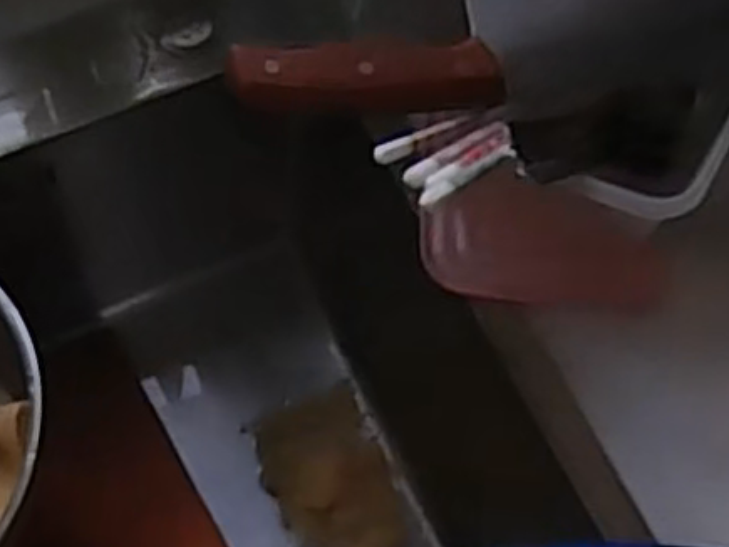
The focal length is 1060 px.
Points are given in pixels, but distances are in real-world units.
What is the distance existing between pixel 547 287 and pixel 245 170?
30.2 cm

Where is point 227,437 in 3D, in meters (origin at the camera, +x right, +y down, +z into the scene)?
(-0.098, 0.117, 0.749)

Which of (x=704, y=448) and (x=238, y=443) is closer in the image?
(x=704, y=448)

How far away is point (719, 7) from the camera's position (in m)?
0.650

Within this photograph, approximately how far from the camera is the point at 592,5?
0.650 m

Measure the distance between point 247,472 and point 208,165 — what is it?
23.6 centimetres

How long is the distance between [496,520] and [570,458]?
77 millimetres

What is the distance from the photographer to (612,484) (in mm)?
550

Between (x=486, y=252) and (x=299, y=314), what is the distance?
9.26 inches

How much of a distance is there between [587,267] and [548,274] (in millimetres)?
21

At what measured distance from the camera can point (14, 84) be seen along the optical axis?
80.3 cm

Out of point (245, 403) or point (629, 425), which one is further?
point (245, 403)

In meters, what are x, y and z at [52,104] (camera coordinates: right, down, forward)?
(-0.245, -0.132, 0.830)

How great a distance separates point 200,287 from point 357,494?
0.643 feet

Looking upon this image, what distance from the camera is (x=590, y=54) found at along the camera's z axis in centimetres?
66.3

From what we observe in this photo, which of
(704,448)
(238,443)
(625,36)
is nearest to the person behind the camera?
(704,448)

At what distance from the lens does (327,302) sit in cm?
79.1

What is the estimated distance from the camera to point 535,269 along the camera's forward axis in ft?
1.959

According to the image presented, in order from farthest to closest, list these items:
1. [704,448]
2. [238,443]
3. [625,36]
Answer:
[238,443] > [625,36] > [704,448]

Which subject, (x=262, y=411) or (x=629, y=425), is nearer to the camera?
(x=629, y=425)

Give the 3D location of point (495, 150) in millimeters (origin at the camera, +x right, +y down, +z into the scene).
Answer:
(55, -52, 497)

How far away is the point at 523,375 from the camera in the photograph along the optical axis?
0.572 meters

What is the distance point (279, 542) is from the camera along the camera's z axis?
0.725m
